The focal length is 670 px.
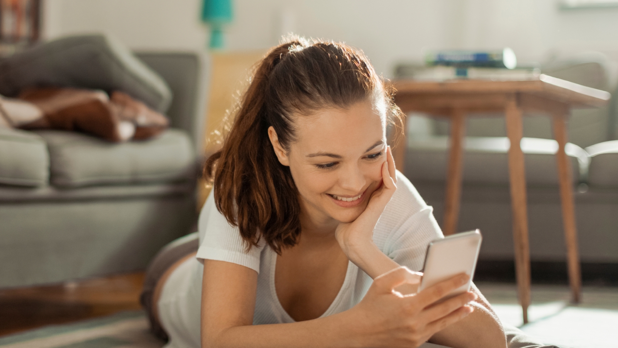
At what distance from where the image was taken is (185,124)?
7.49 feet

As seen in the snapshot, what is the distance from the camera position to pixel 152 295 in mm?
1517

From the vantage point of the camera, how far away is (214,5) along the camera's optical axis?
3.71 metres

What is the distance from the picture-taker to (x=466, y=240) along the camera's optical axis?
0.75 meters

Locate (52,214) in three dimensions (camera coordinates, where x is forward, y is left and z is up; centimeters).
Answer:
(172, 65, -10)

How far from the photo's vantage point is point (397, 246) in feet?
3.50

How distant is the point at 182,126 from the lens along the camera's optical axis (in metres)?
2.28

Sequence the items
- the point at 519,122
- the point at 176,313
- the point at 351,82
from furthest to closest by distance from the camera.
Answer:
the point at 519,122
the point at 176,313
the point at 351,82

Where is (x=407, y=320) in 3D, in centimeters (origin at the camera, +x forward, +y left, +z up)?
(79, -12, -17)

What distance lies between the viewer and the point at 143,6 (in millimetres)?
4137

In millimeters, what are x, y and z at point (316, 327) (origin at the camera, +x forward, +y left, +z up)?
(889, -10, -204)

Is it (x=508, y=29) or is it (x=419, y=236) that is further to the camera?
(x=508, y=29)

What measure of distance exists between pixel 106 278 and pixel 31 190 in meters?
0.98

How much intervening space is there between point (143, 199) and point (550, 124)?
1.67 metres

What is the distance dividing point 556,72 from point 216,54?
167 cm

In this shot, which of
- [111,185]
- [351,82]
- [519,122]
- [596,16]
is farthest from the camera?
[596,16]

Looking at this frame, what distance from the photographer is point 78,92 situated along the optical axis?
1.85 m

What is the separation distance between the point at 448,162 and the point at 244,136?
3.87 feet

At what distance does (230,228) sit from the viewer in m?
1.03

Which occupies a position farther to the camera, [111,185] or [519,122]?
[111,185]

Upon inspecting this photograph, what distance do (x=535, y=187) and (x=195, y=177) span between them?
1.12 metres

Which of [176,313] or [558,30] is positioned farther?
[558,30]

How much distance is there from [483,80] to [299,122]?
2.55ft
